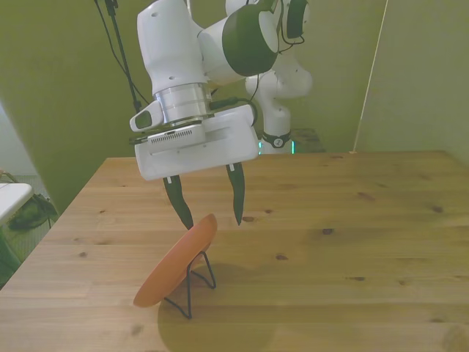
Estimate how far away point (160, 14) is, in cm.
38.5
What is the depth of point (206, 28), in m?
0.45
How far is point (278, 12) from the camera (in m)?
0.50
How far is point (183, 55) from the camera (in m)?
0.40
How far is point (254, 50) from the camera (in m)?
0.41
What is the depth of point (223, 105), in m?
0.42
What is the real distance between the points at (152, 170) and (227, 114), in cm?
15.5
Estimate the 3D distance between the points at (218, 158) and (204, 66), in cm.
15.2
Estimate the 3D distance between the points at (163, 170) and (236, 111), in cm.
15.1
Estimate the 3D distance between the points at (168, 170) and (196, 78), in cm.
14.6
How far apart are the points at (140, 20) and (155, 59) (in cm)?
5.7
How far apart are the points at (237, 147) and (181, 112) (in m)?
0.09
